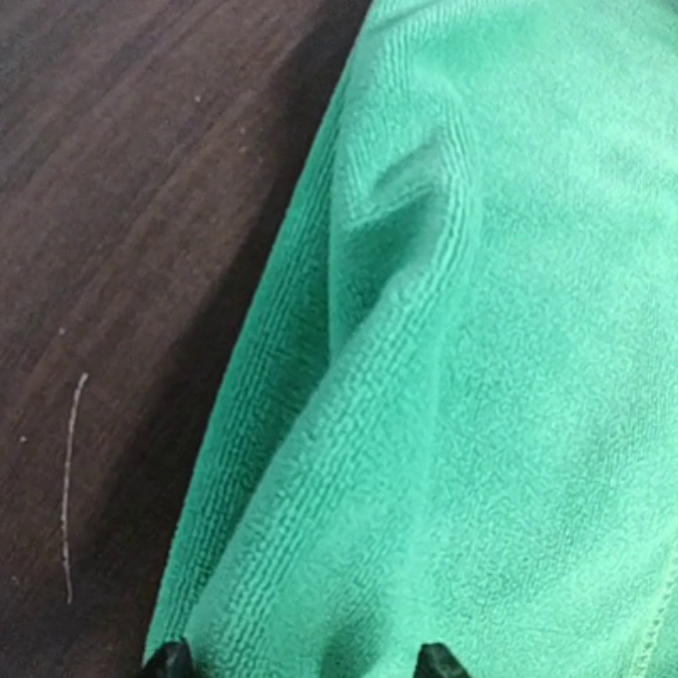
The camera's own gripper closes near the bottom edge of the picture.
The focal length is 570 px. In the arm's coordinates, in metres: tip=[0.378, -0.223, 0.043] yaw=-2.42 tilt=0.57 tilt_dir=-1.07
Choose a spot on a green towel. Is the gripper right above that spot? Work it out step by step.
Green towel: at (471, 438)
Where the gripper would land: (303, 671)
Error right in the image ≈ 0.040 m
Error up in the image ≈ 0.043 m
Image right, in the arm's axes = (cos(yaw), sin(yaw)) = (cos(-2.42), sin(-2.42)) = (-0.751, -0.661)
Image up, in the arm's axes = (-sin(yaw), cos(yaw)) = (0.661, -0.751)
Move = error right × image right + error up × image up = 0.040 × (-0.751, -0.661) + 0.043 × (0.661, -0.751) = (-0.002, -0.059) m
Goal = tip + move = (0.378, -0.223) + (-0.002, -0.059) = (0.376, -0.282) m
Distance to move = √((-0.002)² + (-0.059)²) = 0.059 m
Lined up (within 0.02 m)? 0.059 ≥ 0.02, so no
